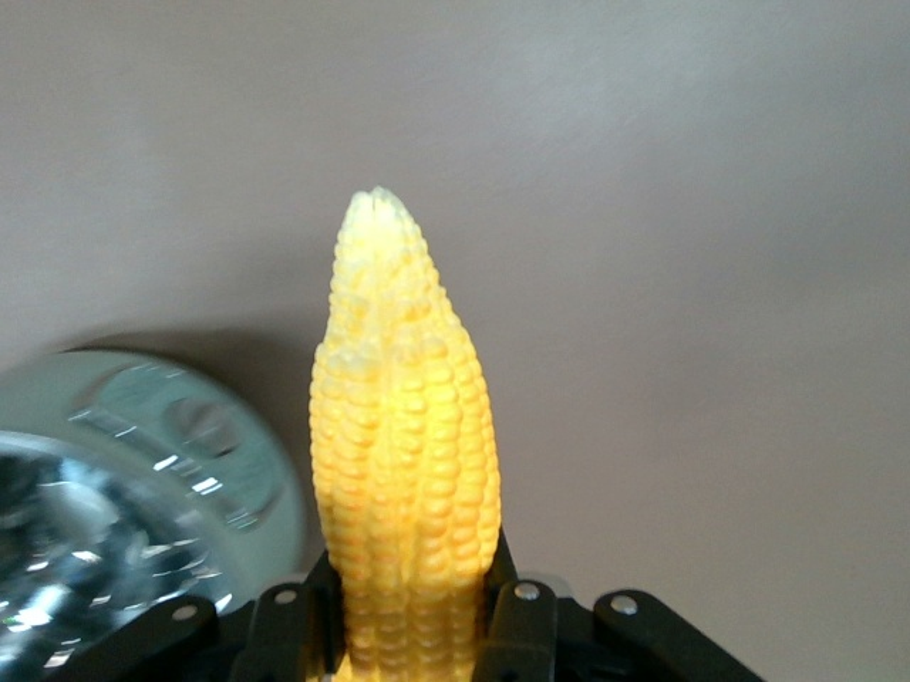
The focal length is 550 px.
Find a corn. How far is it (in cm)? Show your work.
Pixel: (405, 468)
Edges: (312, 440), (492, 430)
Size in pixels = √((492 - 312)² + (440 - 430)²) = 180 px
Physical size ≈ 4.0 cm
Depth = focal length × physical size / size in pixels = 550 × 4.0 / 180 = 12.2 cm
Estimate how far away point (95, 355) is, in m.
0.343
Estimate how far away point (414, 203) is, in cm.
36.2
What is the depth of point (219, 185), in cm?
35.1
